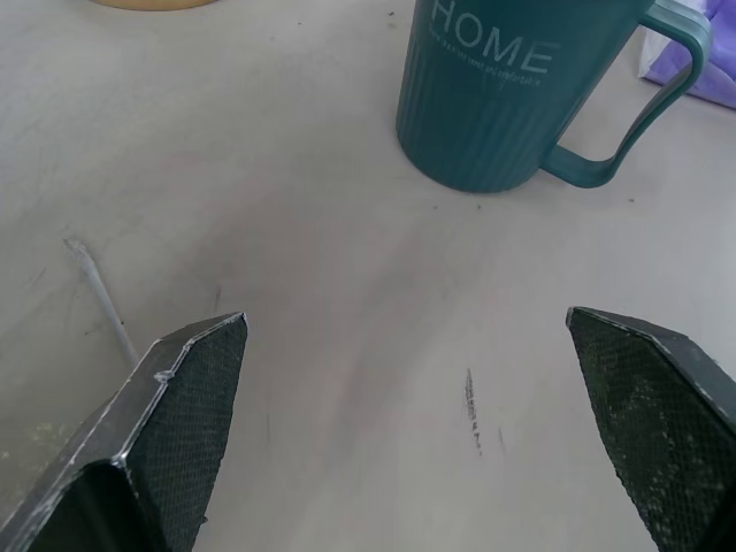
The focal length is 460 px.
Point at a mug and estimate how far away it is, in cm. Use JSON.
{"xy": [501, 71], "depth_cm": 14.1}
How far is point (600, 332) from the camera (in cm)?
8.7
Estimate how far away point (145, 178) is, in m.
0.177
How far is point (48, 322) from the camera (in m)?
0.144
